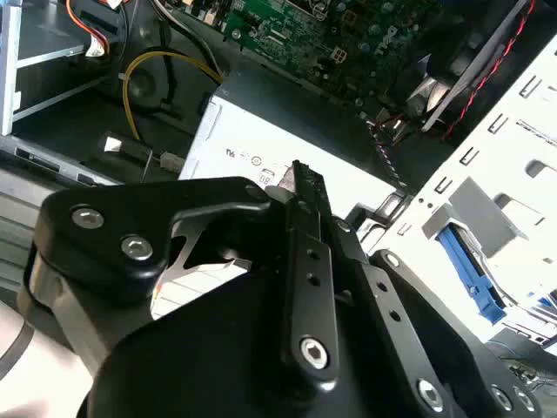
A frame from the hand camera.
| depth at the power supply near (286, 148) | 21 centimeters |
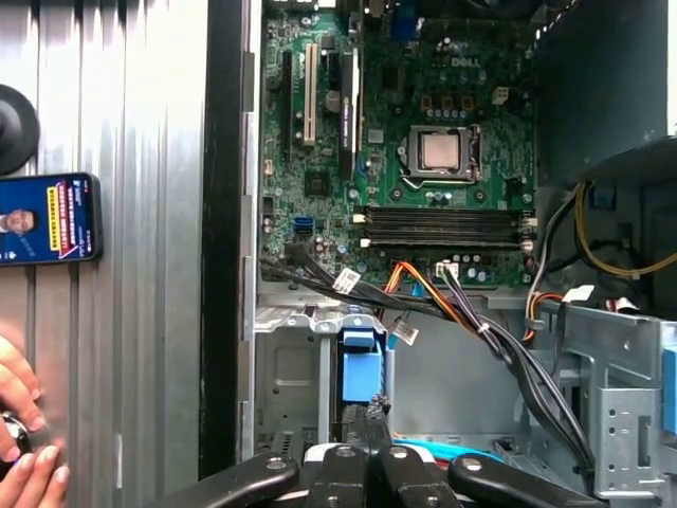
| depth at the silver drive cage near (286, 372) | 38 centimeters |
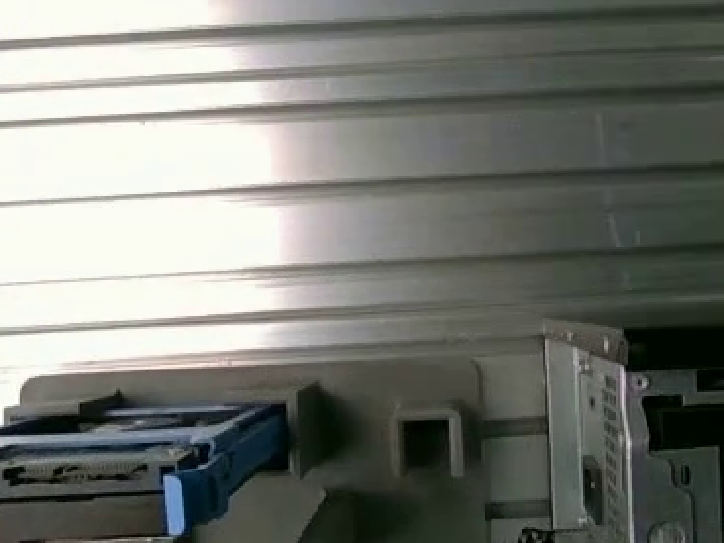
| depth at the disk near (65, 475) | 23 centimeters |
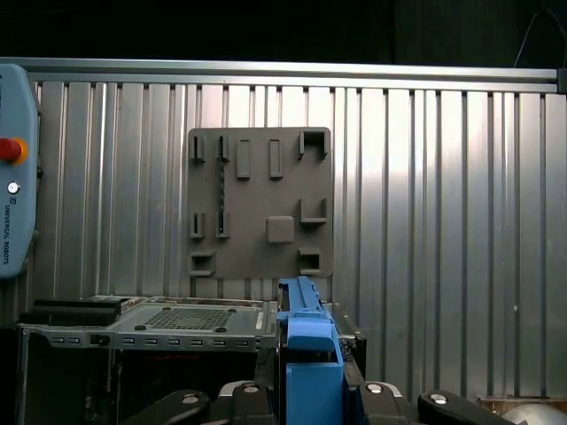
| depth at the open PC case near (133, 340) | 34 centimeters |
